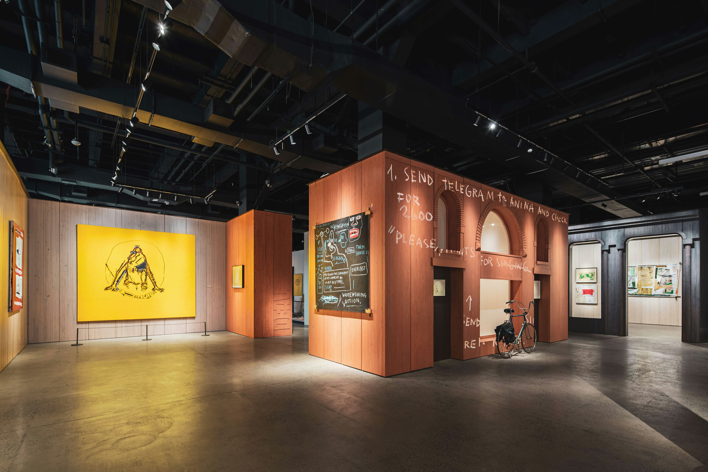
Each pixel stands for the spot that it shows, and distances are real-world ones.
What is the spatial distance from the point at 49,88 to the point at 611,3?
806 centimetres

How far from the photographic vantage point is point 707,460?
10.2ft

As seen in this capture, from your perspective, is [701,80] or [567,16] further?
[701,80]

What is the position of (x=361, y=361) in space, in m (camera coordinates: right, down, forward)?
(0.13, 2.17, 6.07)

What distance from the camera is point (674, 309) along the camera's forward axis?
13875mm

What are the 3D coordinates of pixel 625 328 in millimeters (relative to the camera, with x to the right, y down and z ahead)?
(8583, 2919, 11102)

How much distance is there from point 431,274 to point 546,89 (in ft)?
14.5

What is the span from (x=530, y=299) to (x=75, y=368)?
9.82 meters

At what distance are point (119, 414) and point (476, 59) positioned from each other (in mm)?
7472

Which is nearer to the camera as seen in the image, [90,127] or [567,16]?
[567,16]

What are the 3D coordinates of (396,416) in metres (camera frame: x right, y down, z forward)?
(0.49, 2.06, 4.01)

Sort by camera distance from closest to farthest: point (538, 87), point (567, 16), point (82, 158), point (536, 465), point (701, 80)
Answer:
point (536, 465), point (567, 16), point (701, 80), point (538, 87), point (82, 158)

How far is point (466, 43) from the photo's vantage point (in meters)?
5.60

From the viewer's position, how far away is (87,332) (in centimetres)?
961

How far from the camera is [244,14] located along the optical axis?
12.6 feet

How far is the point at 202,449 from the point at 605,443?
383 centimetres

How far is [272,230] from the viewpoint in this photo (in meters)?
10.5

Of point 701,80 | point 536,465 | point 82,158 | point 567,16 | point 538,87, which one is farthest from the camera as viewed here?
point 82,158

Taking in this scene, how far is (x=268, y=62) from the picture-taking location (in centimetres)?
434

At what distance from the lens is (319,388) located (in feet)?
16.6

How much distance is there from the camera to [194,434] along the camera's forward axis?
3510 mm

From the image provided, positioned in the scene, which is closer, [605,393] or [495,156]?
[605,393]

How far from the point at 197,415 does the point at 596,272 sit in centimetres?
1295
